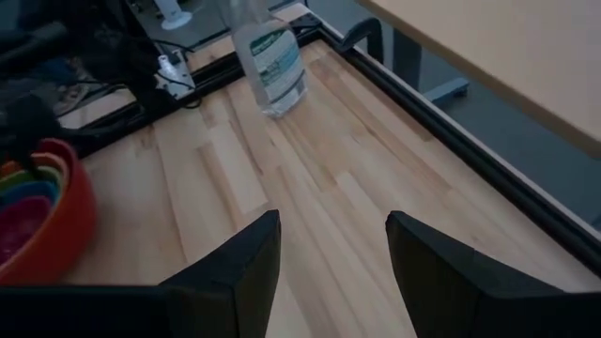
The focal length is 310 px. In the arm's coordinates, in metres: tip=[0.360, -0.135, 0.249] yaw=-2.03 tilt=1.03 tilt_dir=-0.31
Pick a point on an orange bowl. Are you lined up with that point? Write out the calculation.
Orange bowl: pixel (49, 253)
Spot straight below the gripper: below the image
Error right in the image ≈ -0.377 m
Error up in the image ≈ 0.093 m
Image right, in the arm's axes = (cos(yaw), sin(yaw)) = (cos(-2.03), sin(-2.03)) = (-0.443, -0.896)
Image up, in the arm's axes = (-sin(yaw), cos(yaw)) = (0.896, -0.443)
Move = error right · image right + error up · image up = -0.377 · (-0.443, -0.896) + 0.093 · (0.896, -0.443) = (0.250, 0.297) m
Goal = tip + move = (0.360, -0.135) + (0.250, 0.297) = (0.610, 0.162) m
Distance to move = √(0.250² + 0.297²) = 0.388 m
Lined up (within 0.02 m)? 0.388 ≥ 0.02, so no
